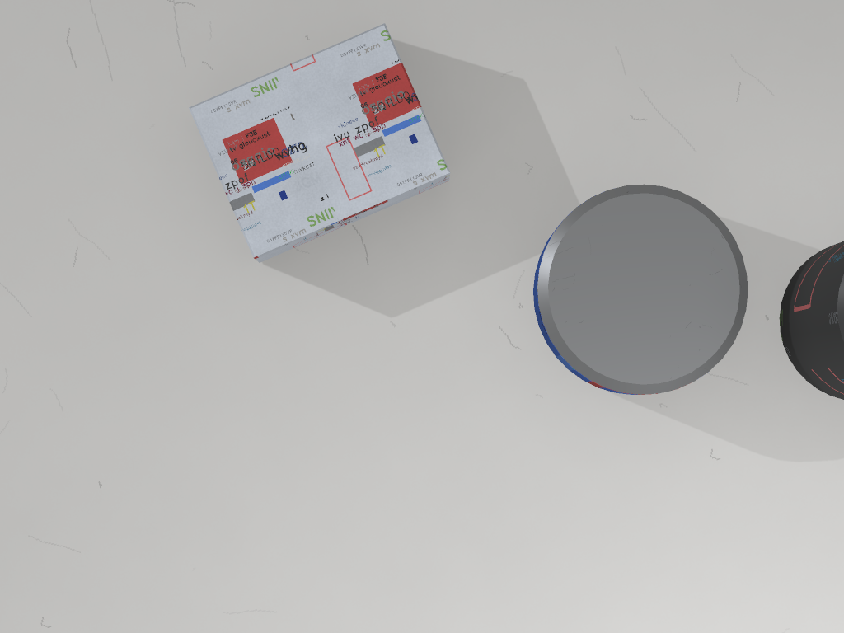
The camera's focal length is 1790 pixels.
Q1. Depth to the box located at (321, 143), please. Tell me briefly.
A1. Roughly 72.5 cm.

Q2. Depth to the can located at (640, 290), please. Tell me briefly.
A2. Roughly 71.7 cm.

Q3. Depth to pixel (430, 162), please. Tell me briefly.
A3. Roughly 72.5 cm.

